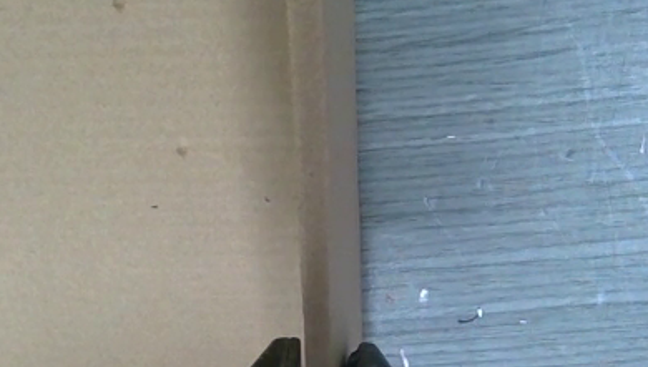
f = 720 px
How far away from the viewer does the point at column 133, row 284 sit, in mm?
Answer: That's 186 mm.
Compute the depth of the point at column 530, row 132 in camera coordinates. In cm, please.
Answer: Roughly 16.3 cm.
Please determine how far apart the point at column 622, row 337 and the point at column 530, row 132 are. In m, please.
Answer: It comes to 0.059 m.
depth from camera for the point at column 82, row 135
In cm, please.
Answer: About 17.5 cm.
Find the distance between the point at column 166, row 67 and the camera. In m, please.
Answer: Depth: 0.167 m.
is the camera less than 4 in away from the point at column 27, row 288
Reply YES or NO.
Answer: NO
